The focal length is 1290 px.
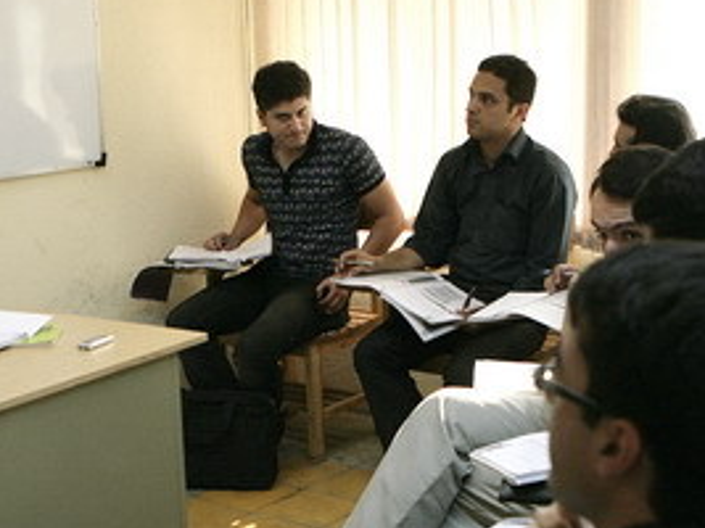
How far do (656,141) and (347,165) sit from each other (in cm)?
118

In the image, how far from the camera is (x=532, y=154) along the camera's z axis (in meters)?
4.20

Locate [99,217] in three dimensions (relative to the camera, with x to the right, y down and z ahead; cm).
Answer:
(-92, -17, 459)

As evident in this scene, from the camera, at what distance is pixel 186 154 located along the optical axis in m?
4.97

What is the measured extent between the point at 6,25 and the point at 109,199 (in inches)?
30.3

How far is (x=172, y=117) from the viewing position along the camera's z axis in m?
4.89

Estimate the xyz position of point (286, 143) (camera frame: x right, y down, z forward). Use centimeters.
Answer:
(-23, -42, 455)

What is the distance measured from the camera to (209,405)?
167 inches

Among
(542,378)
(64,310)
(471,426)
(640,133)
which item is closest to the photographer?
(542,378)

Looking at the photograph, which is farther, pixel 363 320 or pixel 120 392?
pixel 363 320

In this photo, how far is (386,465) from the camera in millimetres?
2682

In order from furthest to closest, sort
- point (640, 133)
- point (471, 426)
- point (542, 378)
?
point (640, 133), point (471, 426), point (542, 378)

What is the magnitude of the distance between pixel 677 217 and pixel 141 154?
3152mm

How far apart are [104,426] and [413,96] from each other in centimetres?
239

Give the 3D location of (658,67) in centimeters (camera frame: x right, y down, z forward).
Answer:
(102, -66, 441)

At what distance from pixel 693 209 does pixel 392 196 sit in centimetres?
273

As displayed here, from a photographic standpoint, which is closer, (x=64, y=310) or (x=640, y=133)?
(x=640, y=133)

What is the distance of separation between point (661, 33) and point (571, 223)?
2.43 ft

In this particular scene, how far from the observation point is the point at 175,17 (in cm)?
486

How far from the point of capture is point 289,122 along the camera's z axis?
4.46 meters

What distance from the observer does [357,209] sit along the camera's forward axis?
461cm

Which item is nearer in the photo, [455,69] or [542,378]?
[542,378]

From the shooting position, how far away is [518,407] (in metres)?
2.76
